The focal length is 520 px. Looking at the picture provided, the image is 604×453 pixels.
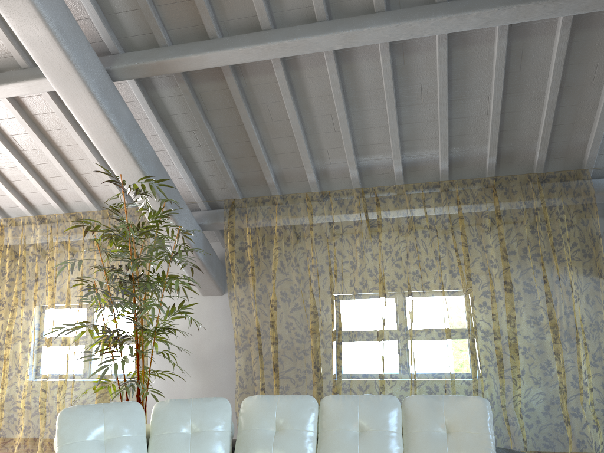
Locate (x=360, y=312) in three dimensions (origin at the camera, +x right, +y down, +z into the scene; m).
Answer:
(1.22, 1.78, 10.86)

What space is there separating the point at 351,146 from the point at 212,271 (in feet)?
7.18

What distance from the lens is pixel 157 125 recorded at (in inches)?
190

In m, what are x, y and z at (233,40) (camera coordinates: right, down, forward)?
(-0.52, -1.40, 3.96)

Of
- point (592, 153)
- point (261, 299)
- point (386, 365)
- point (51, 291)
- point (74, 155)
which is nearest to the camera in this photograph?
point (592, 153)

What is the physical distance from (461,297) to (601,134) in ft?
20.6

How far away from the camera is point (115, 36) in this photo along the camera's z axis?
13.8 ft

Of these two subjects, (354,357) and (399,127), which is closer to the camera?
(399,127)

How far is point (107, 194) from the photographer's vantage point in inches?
228

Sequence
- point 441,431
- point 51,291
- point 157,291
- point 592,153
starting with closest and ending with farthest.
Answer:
1. point 441,431
2. point 157,291
3. point 592,153
4. point 51,291

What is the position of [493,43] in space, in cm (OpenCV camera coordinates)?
(145, -139, 396)

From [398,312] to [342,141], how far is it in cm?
656

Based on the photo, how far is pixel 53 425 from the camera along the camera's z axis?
41.7ft

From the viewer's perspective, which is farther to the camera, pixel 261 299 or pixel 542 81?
pixel 261 299

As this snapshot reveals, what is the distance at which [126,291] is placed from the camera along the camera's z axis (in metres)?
4.02

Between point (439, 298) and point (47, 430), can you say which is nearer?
point (439, 298)

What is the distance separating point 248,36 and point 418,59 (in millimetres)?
1340

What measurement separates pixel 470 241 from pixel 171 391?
22.5 feet

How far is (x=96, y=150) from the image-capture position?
5.25 metres

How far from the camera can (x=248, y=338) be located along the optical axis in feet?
35.9

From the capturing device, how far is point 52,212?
6.16 metres

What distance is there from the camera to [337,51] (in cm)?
413

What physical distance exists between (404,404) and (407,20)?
252cm
